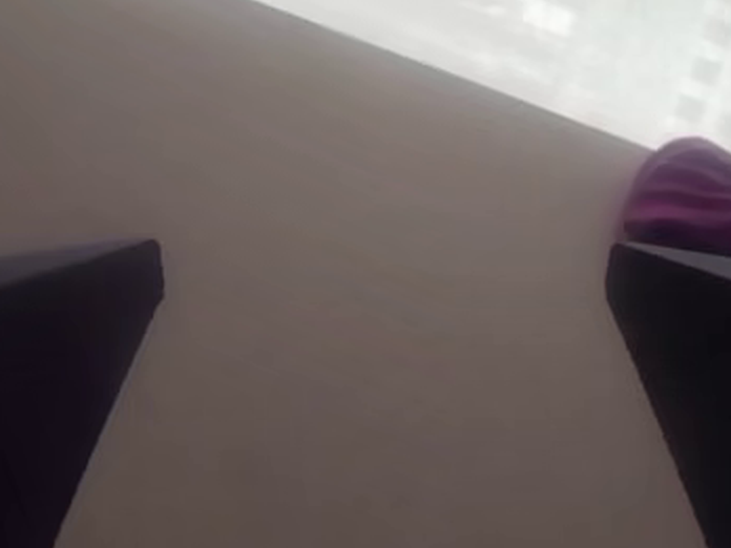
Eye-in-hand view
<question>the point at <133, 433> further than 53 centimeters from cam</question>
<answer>no</answer>
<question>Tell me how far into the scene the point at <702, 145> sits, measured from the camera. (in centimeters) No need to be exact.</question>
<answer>45 centimeters</answer>
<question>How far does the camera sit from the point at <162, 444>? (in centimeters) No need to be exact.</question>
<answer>23 centimeters</answer>
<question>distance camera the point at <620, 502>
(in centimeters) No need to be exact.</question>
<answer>25 centimeters</answer>
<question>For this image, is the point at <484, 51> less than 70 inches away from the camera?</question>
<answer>yes</answer>
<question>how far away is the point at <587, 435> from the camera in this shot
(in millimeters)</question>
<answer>278 millimeters</answer>
